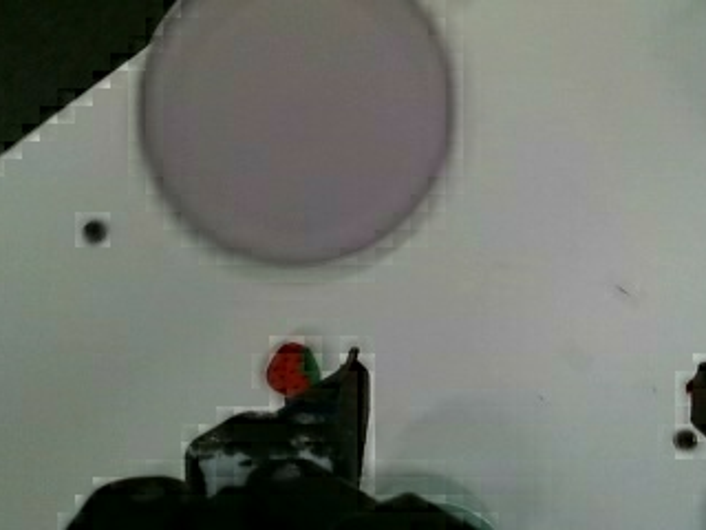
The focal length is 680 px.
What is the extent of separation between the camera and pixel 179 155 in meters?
0.532

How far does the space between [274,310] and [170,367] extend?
97mm

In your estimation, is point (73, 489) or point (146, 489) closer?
point (146, 489)

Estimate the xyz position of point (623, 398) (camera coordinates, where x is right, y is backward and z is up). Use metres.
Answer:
(0.218, -0.542, -0.108)

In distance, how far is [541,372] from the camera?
1.786ft

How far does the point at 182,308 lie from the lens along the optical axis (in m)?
0.551

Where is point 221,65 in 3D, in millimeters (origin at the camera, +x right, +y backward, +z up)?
(-98, -517, 150)

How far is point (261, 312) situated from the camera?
549 millimetres

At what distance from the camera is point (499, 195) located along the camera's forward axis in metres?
0.527

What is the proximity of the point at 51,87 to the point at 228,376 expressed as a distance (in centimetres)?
91.1

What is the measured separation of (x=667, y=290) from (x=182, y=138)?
1.305 feet

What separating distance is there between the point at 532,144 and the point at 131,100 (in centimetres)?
30.9

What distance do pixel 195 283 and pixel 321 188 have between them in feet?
0.411

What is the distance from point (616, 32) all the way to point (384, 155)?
7.79 inches

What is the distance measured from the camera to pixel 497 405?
1.803 ft

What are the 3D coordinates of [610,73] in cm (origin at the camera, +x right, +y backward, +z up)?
(19.5, -50.9, 14.5)

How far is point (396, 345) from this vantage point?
550 millimetres

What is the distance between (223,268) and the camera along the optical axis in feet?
1.784

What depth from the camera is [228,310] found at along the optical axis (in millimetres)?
550

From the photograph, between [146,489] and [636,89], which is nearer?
[146,489]
